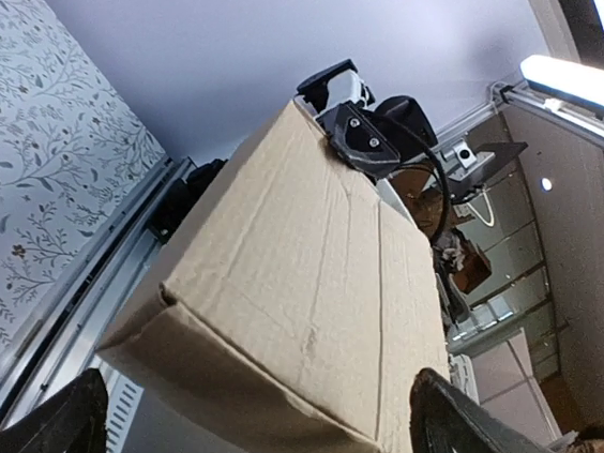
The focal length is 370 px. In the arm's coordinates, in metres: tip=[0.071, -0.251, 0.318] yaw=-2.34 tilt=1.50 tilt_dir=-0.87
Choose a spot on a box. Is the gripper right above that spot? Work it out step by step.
Box: at (295, 276)
Going straight down, the gripper lands at: (259, 395)
Error right in the image ≈ -0.004 m
Error up in the image ≈ 0.036 m
Image right, in the arm's axes = (cos(yaw), sin(yaw)) = (cos(-2.34), sin(-2.34)) = (-0.696, -0.718)
Image up, in the arm's axes = (-sin(yaw), cos(yaw)) = (0.718, -0.696)
Move = error right · image right + error up · image up = -0.004 · (-0.696, -0.718) + 0.036 · (0.718, -0.696) = (0.029, -0.022) m
Target = tip + move = (0.071, -0.251) + (0.029, -0.022) = (0.100, -0.273) m
Distance to move = √(0.029² + (-0.022)²) = 0.036 m
Lined up (within 0.02 m)? 0.036 ≥ 0.02, so no
